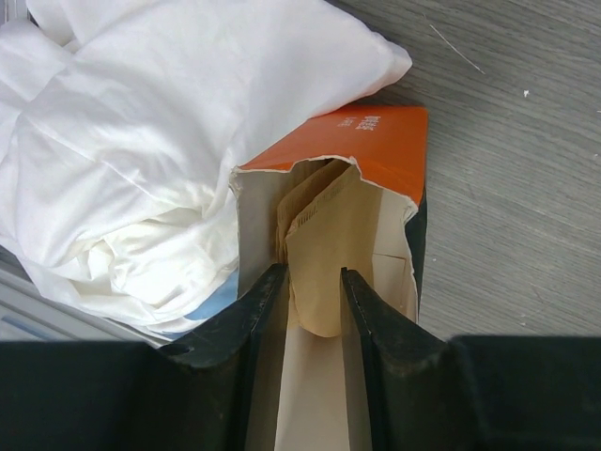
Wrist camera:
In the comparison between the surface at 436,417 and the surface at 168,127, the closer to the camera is the surface at 436,417.
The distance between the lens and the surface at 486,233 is 23.7 cm.
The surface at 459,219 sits 23.8 cm from the camera.
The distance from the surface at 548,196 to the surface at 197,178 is 19.0 cm.
